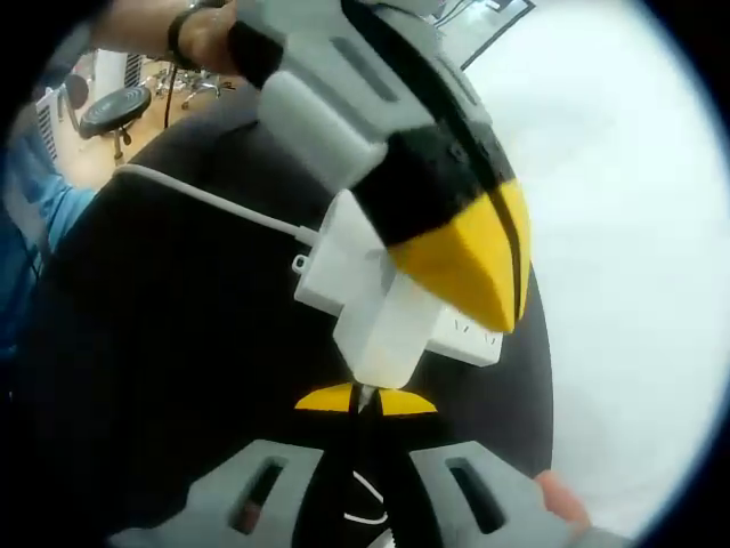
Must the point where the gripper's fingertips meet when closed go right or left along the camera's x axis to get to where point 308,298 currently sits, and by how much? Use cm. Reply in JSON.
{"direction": "left", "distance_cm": 4.9}

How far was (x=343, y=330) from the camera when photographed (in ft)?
0.433

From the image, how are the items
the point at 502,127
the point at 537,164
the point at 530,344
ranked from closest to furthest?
the point at 530,344 < the point at 537,164 < the point at 502,127

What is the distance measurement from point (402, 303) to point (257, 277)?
0.102m

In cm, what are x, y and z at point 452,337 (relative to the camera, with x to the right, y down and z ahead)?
(7.0, 5.0, 18.4)

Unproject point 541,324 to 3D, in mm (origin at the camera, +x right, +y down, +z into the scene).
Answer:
(351, 98, 387)

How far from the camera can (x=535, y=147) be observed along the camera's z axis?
597mm

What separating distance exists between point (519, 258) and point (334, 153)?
2.53 inches

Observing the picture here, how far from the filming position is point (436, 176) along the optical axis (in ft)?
0.149

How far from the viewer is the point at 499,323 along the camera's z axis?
0.219 ft

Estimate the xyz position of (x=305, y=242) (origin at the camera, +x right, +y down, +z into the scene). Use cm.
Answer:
(-4.8, -2.6, 17.9)

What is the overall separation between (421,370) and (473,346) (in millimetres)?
53

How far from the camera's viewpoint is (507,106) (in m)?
0.811

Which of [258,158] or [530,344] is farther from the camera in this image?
[530,344]

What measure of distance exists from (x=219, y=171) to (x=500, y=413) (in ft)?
1.250

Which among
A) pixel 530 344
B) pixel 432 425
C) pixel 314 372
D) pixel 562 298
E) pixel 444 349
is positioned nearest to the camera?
pixel 432 425

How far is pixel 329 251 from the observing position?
0.154 meters

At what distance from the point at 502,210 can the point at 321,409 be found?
0.317 feet

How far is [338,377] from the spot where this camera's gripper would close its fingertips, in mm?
40

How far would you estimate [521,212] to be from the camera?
7.0 cm

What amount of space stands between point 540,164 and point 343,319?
805 mm

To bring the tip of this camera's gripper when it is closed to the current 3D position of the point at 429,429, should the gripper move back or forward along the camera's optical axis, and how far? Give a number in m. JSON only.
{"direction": "back", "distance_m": 0.056}

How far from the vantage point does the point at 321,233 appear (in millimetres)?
170

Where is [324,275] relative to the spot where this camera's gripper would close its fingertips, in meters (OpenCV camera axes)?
(-0.038, -0.056, 0.021)

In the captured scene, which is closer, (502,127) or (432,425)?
(432,425)

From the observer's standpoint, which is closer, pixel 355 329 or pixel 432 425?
pixel 432 425

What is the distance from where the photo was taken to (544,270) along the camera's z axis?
1.532 feet
